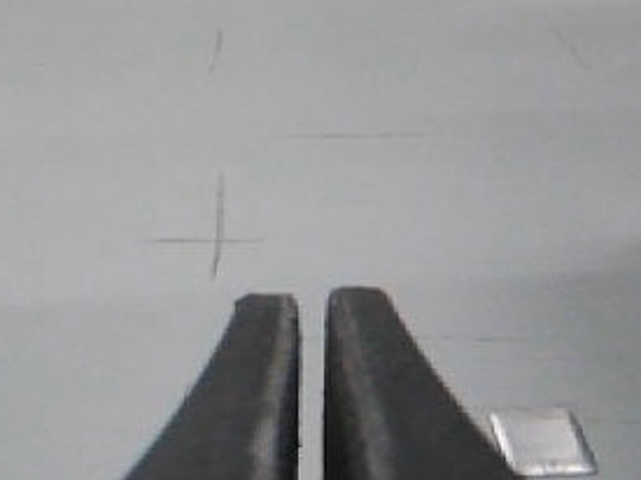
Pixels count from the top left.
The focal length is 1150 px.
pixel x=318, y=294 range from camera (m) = 1.86
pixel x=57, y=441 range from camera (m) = 1.56
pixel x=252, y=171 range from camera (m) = 2.21
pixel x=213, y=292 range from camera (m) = 1.86
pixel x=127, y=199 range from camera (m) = 2.12
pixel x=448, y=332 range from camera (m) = 1.77
